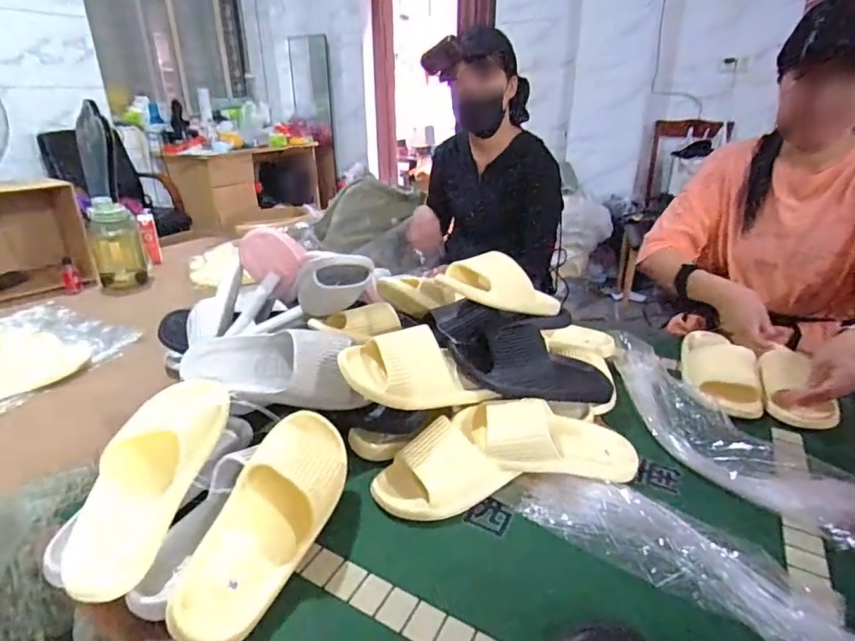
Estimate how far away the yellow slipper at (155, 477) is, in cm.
55.2
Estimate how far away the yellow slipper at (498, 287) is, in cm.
75.8
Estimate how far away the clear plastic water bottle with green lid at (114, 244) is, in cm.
128.0
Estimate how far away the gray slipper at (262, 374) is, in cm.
68.8
